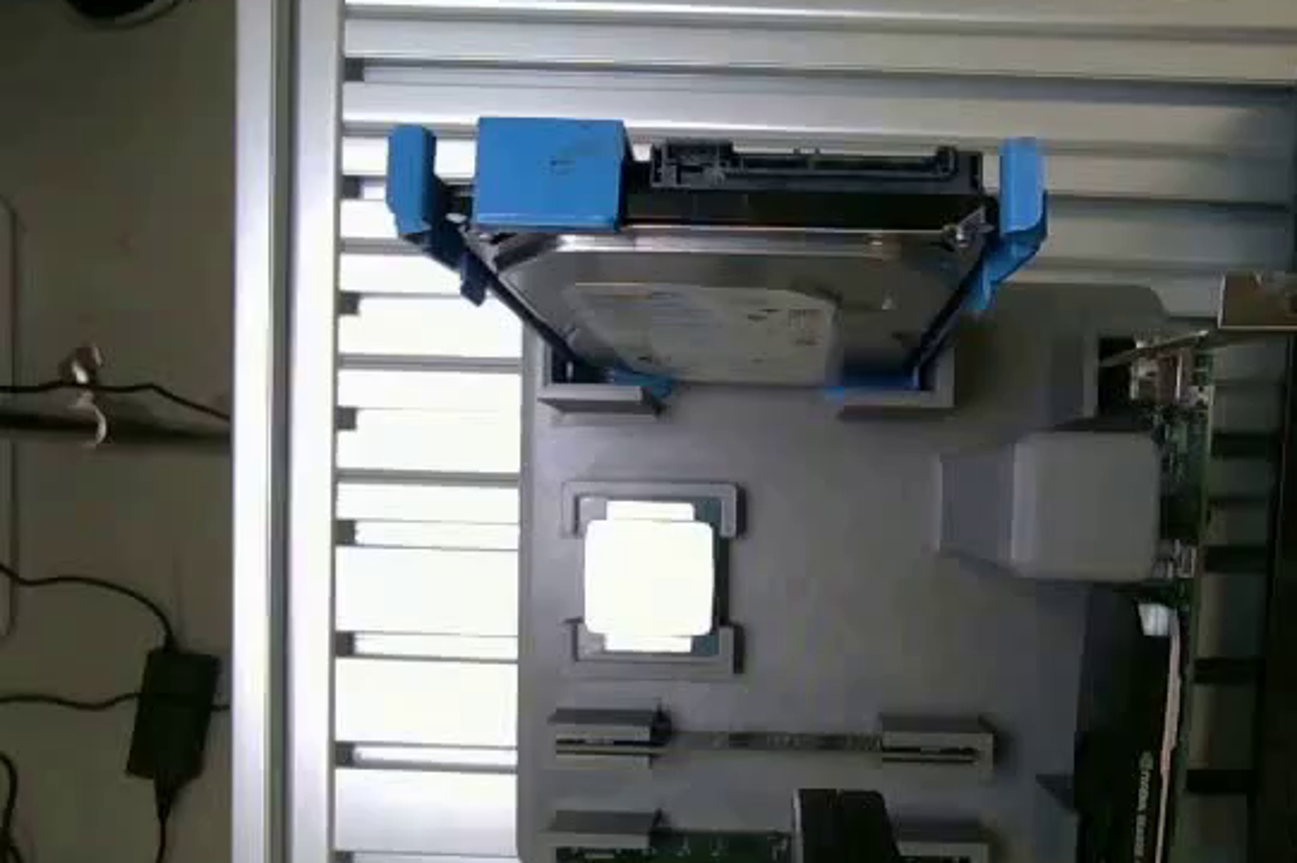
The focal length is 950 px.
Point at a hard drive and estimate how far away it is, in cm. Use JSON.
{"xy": [701, 262], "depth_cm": 18.3}
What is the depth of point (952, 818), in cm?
32.4
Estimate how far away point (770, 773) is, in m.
0.326
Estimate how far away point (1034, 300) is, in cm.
31.8
